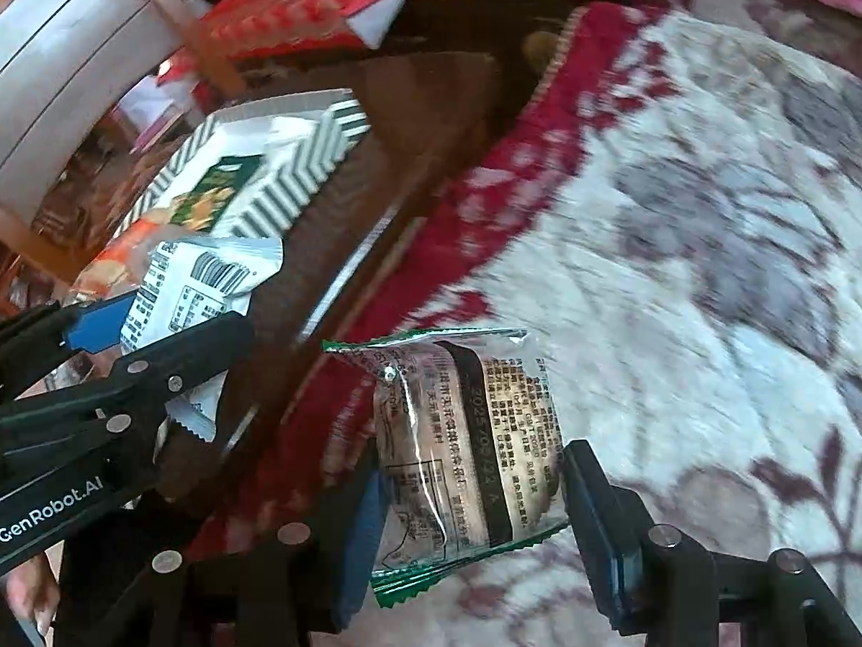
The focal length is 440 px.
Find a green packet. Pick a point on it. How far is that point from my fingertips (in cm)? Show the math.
Where the fingertips would meet: at (477, 454), depth ≈ 12.9 cm
Green packet: at (463, 403), depth ≈ 10.8 cm
Ahead = object depth - fingertip depth = 10.8 - 12.9 = -2.1 cm
Right of the fingertips ≈ -0.4 cm
Down from the fingertips ≈ -1.9 cm
Distance = √(ahead² + right² + down²) = √((-2.1)² + (-0.4)² + (-1.9)²) = 2.9 cm
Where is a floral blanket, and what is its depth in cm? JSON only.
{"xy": [762, 280], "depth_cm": 17.1}
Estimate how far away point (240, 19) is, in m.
0.71
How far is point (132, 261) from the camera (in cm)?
23.0
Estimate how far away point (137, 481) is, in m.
0.08
